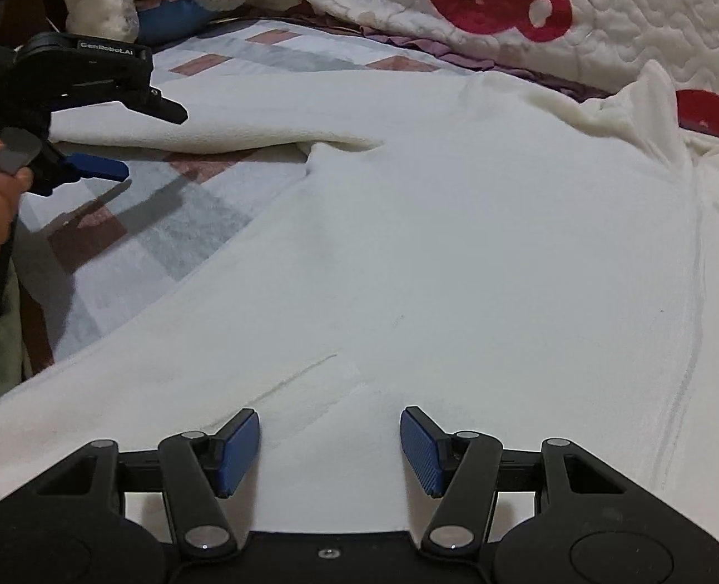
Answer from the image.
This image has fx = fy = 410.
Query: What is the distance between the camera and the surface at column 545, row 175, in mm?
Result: Around 284 millimetres.
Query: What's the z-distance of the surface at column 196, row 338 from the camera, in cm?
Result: 20.0 centimetres or so.
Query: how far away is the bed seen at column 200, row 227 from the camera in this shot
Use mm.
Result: Somewhere near 264 millimetres.
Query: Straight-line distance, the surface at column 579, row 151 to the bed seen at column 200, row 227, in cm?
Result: Just about 31.6 centimetres.
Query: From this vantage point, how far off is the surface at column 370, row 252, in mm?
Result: Around 237 millimetres.
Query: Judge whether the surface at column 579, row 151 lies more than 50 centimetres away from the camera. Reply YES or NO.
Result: NO
